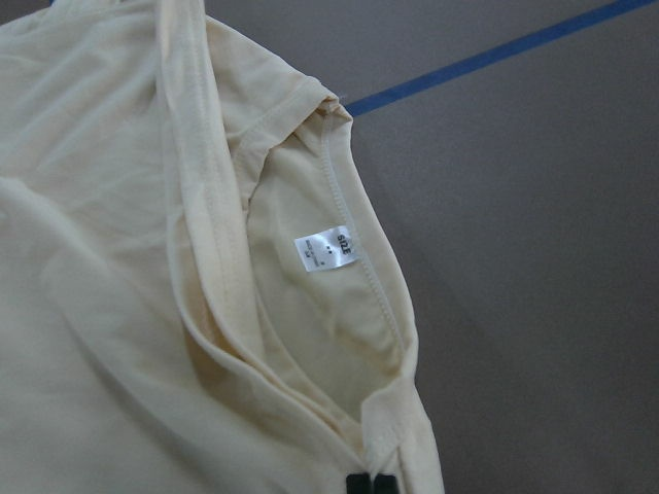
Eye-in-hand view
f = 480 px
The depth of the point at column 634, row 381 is 0.181 m.
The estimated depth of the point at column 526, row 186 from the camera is 0.225 m.
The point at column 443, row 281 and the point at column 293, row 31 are 0.190 m apart.
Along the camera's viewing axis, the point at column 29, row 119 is 0.295 m out.
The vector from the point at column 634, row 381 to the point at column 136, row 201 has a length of 0.240 m.
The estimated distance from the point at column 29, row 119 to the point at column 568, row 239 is 0.314 m.
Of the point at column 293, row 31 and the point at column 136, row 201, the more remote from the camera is the point at column 293, row 31.
